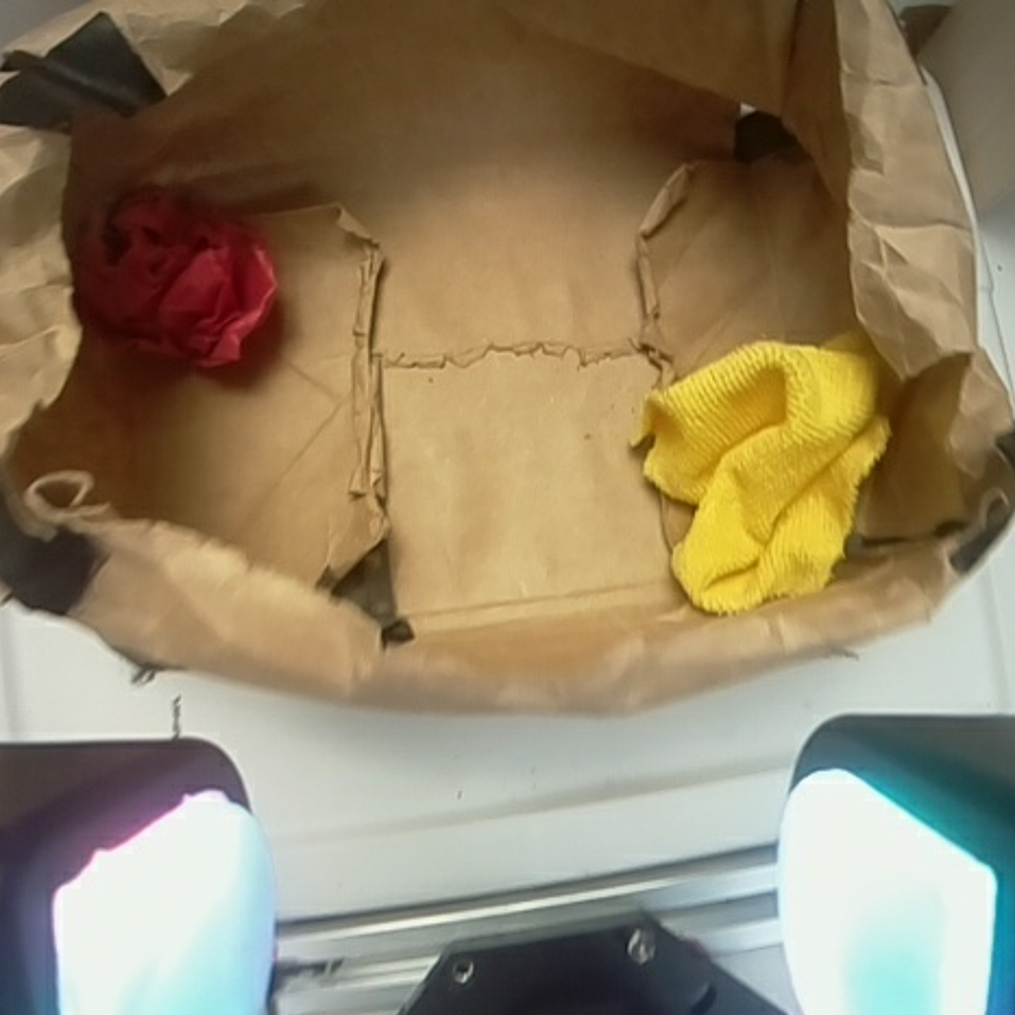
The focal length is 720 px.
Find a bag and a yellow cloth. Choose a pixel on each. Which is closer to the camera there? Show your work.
Bag: pixel (493, 661), depth ~ 12.3 cm
Yellow cloth: pixel (774, 467), depth ~ 20.8 cm
Depths: 12.3 < 20.8
Answer: bag
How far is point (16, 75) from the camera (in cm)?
15.3
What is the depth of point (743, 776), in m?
0.248
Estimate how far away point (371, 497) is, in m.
0.237
